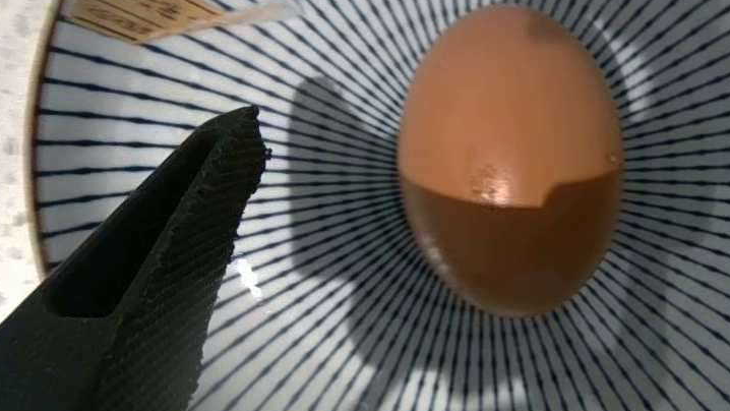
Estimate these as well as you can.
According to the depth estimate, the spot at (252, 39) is 142 millimetres from the camera.
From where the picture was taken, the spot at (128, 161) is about 144 millimetres away.
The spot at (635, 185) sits 146 millimetres from the camera.
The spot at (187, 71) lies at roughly 144 millimetres from the camera.
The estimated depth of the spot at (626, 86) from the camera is 143 millimetres.
